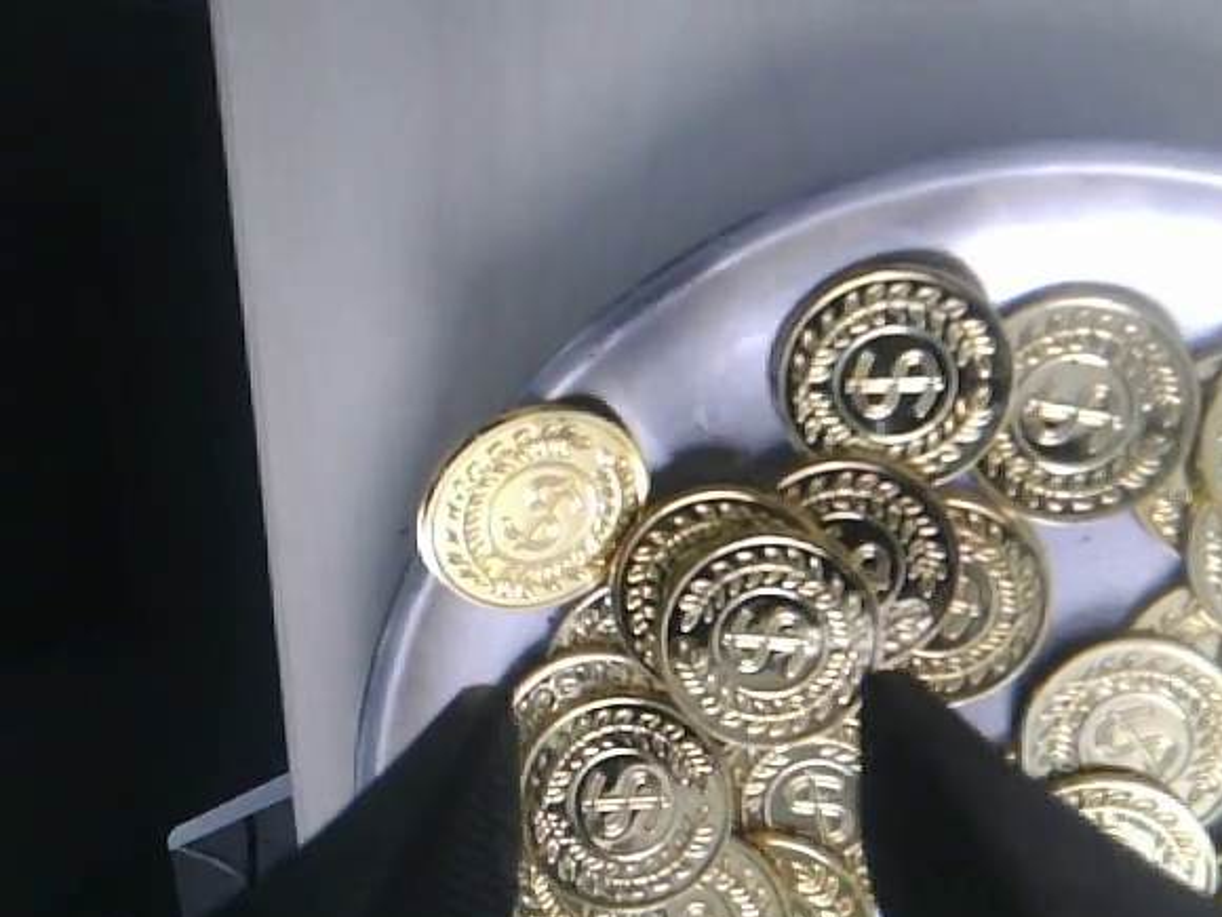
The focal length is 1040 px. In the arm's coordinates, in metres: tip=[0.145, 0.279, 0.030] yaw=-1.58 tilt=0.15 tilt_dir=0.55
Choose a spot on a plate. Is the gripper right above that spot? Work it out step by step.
Plate: pixel (1180, 188)
Where the gripper would land: (682, 626)
Error right in the image ≈ 0.064 m
Error up in the image ≈ 0.065 m
Image right, in the arm's axes = (cos(yaw), sin(yaw)) = (cos(-1.58), sin(-1.58)) = (-0.009, -1.000)
Image up, in the arm's axes = (-sin(yaw), cos(yaw)) = (1.000, -0.009)
Move = error right × image right + error up × image up = 0.064 × (-0.009, -1.000) + 0.065 × (1.000, -0.009) = (0.064, -0.065) m
New position = tip + move = (0.145, 0.279) + (0.064, -0.065) = (0.209, 0.214) m
Length of the move = √(0.064² + (-0.065)²) = 0.091 m
Lined up (within 0.02 m)? 0.091 ≥ 0.02, so no
